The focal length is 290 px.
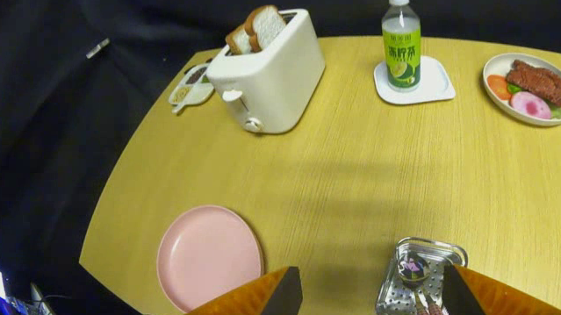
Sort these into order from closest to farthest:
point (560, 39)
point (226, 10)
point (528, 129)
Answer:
point (528, 129), point (560, 39), point (226, 10)

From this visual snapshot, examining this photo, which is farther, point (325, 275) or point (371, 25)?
point (371, 25)

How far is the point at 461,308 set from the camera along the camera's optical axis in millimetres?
93

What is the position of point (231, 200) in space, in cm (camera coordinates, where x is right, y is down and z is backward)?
(-8.7, 8.1, -48.4)

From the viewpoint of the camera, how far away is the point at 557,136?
0.958 ft

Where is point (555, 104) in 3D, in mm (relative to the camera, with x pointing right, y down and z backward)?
(434, -109, -301)

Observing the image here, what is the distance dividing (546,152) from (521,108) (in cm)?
9.5

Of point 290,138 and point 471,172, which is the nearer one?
point 471,172

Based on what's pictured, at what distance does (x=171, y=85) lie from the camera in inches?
34.15

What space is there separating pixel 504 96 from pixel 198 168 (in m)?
0.584

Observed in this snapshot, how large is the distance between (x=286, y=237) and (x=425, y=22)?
2.007ft

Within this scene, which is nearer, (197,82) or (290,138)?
(290,138)

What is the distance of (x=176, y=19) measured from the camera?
82.1 cm

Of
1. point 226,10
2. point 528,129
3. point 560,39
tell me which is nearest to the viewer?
point 528,129

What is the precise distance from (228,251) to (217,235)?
0.038 meters

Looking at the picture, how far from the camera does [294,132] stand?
0.516m

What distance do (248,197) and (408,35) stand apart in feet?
1.251

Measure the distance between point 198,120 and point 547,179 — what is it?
698mm

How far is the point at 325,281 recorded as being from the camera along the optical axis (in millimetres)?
340

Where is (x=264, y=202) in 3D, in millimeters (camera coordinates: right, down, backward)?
(-27, 80, -453)

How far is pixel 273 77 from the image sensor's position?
1.388ft

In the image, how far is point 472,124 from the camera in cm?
37.1

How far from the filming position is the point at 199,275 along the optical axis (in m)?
0.423
